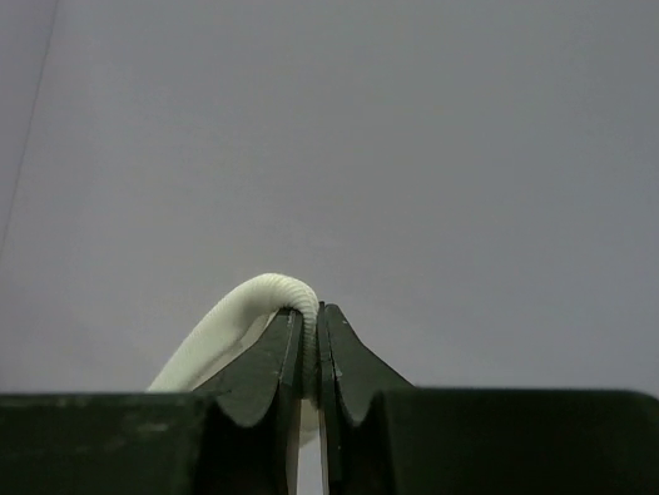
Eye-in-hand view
Give me the depth of the spot at pixel (x=495, y=21). [centimeters] Return JSON. -> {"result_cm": 65.9}
Quick one: how much further out is the spot at pixel (x=244, y=255) than the ribbed collar seen at (x=241, y=311) (centimeters)? Return JSON. -> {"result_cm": 61.7}
Find the depth of the spot at pixel (x=380, y=115). [centimeters] Return JSON. -> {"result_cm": 70.8}
Roughly how far is the spot at pixel (x=244, y=255) from the ribbed collar seen at (x=241, y=311) in the actual scene (centimeters)? Return JSON. -> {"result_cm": 62.6}
